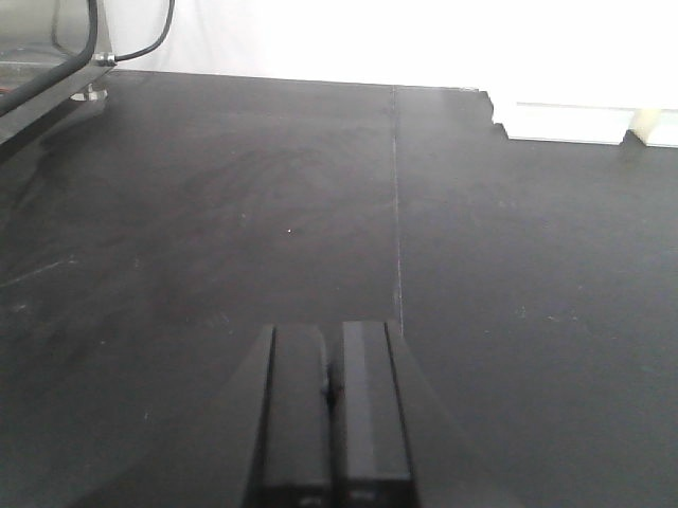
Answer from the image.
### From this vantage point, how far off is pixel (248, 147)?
59.7 cm

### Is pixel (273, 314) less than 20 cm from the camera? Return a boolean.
false

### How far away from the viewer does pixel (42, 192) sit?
49.5 cm

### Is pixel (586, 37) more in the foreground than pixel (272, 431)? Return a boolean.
false

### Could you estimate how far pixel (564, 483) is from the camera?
26.0 cm

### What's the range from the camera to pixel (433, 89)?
78.9 cm

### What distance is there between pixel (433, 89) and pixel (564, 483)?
63.1 cm

